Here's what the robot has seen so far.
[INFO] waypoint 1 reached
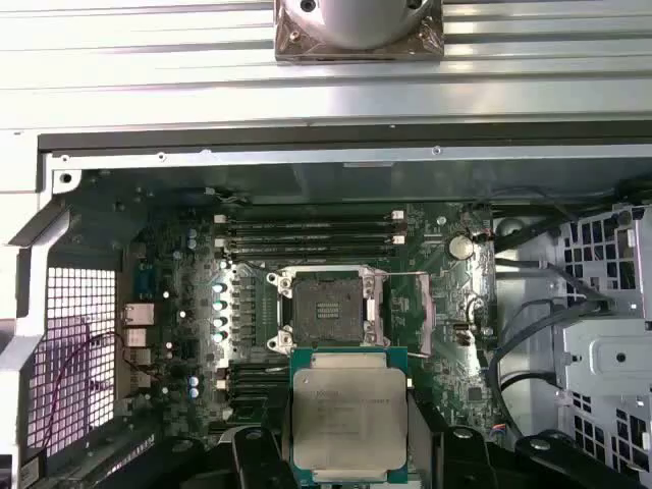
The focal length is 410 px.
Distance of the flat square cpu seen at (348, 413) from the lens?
approximately 15.4 cm
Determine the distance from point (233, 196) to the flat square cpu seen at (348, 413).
approximately 22.2 cm
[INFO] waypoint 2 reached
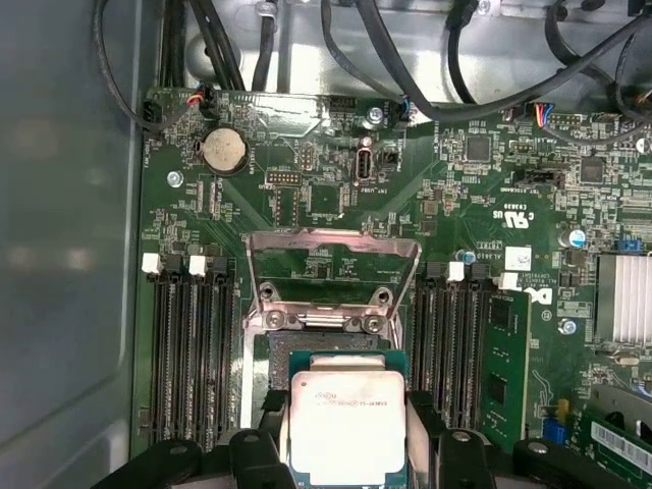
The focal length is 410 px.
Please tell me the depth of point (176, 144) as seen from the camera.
approximately 19.3 cm
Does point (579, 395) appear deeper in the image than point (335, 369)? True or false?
true
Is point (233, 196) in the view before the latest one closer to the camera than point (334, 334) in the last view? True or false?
false
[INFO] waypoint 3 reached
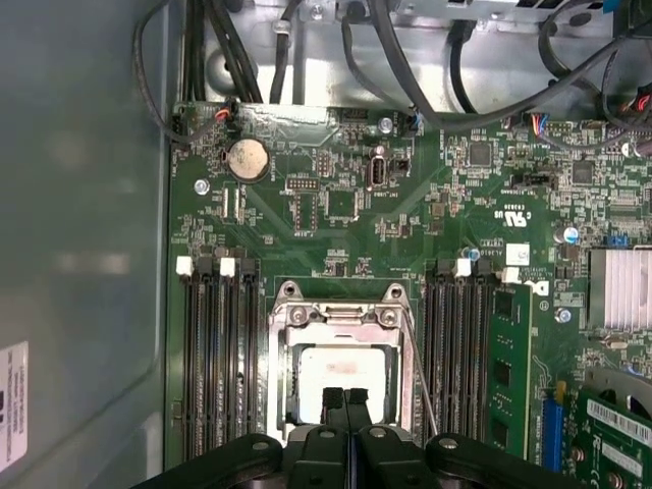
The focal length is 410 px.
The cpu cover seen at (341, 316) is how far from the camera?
approximately 20.6 cm
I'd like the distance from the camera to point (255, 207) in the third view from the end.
approximately 35.0 cm
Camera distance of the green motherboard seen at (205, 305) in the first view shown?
approximately 34.4 cm
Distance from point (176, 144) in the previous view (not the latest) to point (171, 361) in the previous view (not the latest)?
approximately 10.3 cm
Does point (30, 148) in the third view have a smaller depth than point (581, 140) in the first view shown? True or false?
true
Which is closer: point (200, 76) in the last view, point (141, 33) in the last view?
point (141, 33) in the last view
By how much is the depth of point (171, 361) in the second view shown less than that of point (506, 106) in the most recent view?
3.9 cm
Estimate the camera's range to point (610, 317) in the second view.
approximately 19.1 cm
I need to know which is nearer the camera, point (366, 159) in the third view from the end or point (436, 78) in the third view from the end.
point (366, 159) in the third view from the end
